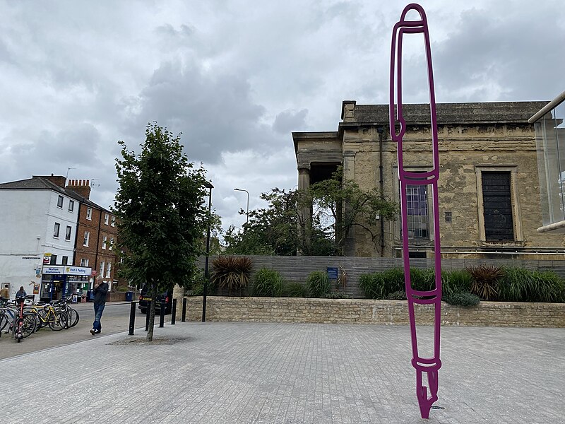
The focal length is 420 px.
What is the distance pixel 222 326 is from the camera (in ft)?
46.3

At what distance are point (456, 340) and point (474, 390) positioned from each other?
229 inches

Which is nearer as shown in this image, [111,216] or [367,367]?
[367,367]

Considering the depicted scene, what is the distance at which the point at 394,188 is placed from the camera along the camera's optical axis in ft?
80.5

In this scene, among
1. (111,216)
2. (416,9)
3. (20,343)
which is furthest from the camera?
(111,216)

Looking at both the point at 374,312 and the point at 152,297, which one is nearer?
the point at 152,297

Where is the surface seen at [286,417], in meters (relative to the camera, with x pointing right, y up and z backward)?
(0.04, -2.30, -4.65)

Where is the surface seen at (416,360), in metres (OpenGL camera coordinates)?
(1.48, -1.65, -4.61)

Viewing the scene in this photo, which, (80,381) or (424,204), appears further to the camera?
(424,204)

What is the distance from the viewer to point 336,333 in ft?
42.0

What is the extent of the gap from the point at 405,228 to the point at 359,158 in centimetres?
2086

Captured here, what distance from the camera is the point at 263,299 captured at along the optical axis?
15609 millimetres

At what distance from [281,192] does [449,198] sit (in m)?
9.79

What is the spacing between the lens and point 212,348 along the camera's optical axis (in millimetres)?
9414

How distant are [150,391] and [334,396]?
8.17 ft

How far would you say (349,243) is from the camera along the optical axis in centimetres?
2391

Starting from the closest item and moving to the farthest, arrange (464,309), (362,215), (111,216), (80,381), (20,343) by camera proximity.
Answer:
(80,381), (20,343), (464,309), (362,215), (111,216)

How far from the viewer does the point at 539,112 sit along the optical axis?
1380 centimetres

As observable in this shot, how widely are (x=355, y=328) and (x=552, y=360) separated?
20.4ft

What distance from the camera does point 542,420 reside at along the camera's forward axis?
469cm

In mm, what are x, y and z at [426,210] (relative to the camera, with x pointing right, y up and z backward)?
(8328, 61, -24031)

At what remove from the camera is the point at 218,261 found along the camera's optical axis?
54.7 ft

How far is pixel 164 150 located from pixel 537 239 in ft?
70.2
